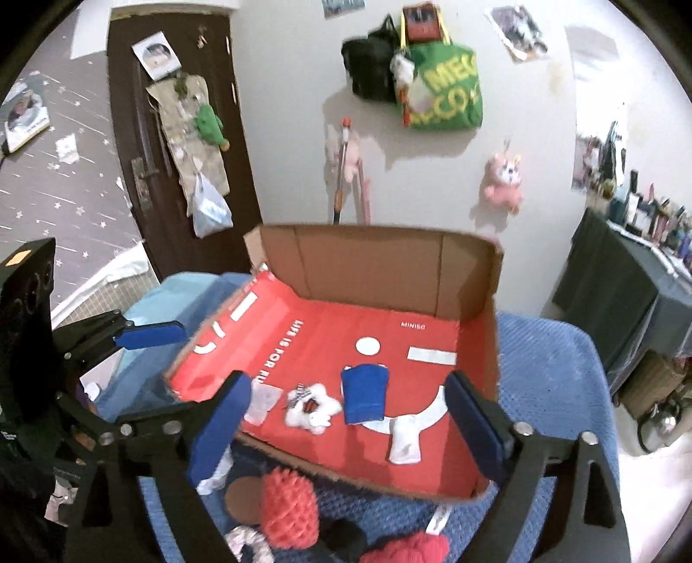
Would the pink plush get closer to the centre if the camera's view shifted right? yes
To widen the gap between the white fluffy flower toy and the pink plush by moving only the white fluffy flower toy, should it be shoved left or right in the image? left
With a gradient filter shading the upper part of the frame, which of the white fluffy flower toy or the pink plush receives heavier shading? the pink plush
If this image were a map with north pointing up, which of the white fluffy flower toy or the pink plush would lie further north? the pink plush
